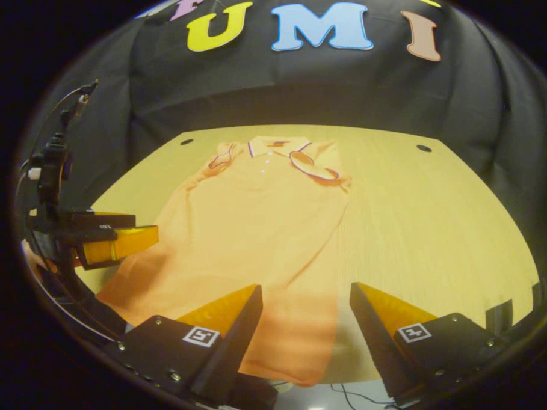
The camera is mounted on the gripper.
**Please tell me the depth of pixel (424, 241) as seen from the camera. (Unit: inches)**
approx. 8.2 inches

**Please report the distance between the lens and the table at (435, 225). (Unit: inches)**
approx. 8.8 inches

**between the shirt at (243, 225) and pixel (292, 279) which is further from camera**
the shirt at (243, 225)

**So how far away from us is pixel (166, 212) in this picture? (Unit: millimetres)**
approx. 313 millimetres

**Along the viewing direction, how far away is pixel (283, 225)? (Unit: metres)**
approx. 0.270 metres

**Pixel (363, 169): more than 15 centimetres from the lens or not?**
yep

